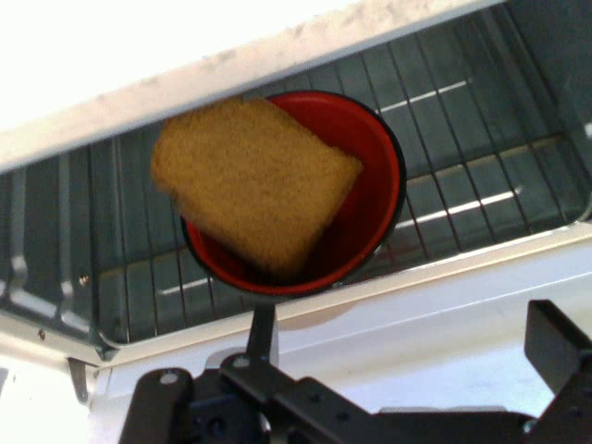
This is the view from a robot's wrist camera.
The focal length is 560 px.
From where the picture was taken, pixel [374, 156] is about 389mm away.
Relative to the camera, pixel [254, 126] sits at a depth of 387mm.
Measured from the camera, pixel [406, 217] is 452mm away.
